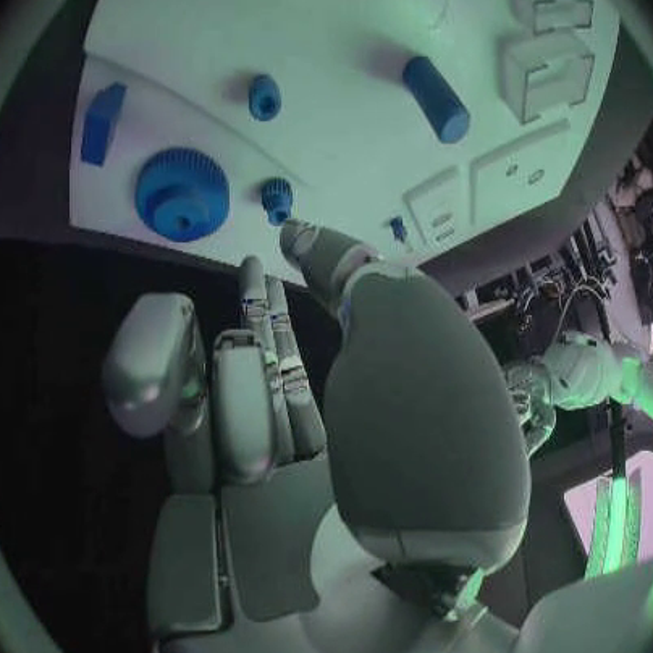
Say whether the surface at (291, 181) sits closer to the lens than the blue gear at pixel (183, 191) does.
=> No.
checking depth order, the surface at (228, 101) or the surface at (215, 246) nearer the camera?
=> The surface at (228, 101).
distance from camera to the surface at (495, 207)?
=> 19.6 cm.
Tell me the distance from the camera to the surface at (315, 105).
=> 8.4 cm.
How far off is the surface at (442, 199) from whoever took this picture?
=> 17.1 cm.
